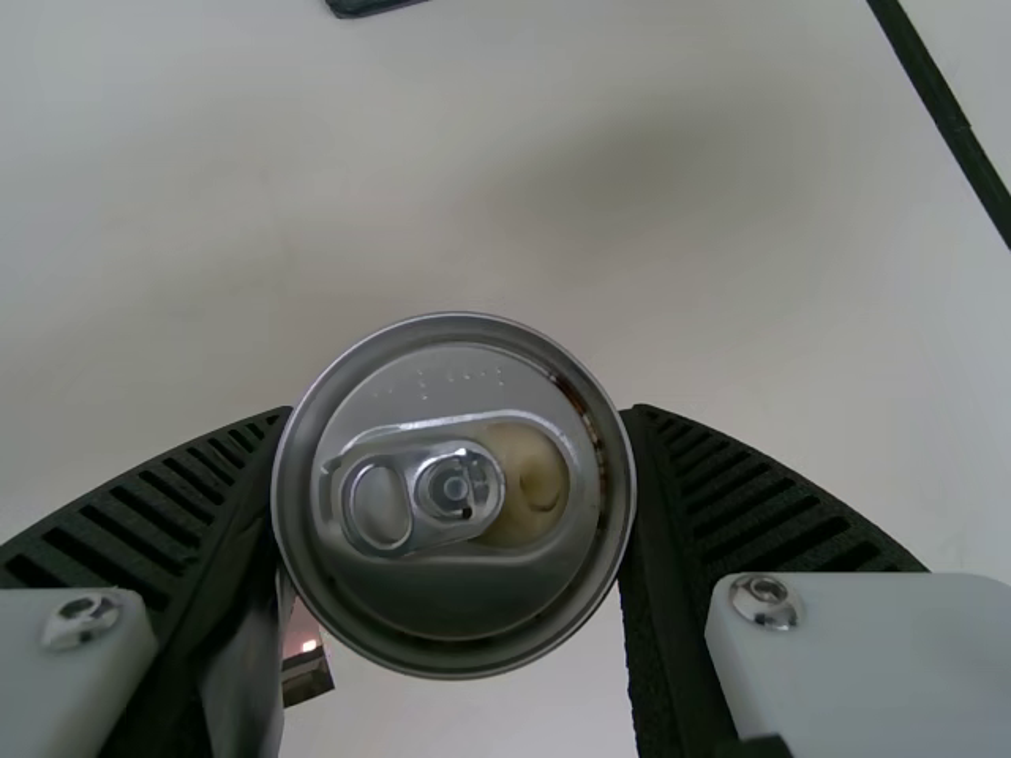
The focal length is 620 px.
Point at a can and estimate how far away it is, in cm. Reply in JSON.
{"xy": [454, 490], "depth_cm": 10.2}
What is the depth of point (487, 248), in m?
0.305
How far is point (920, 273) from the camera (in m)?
0.316
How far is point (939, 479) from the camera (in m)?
0.293
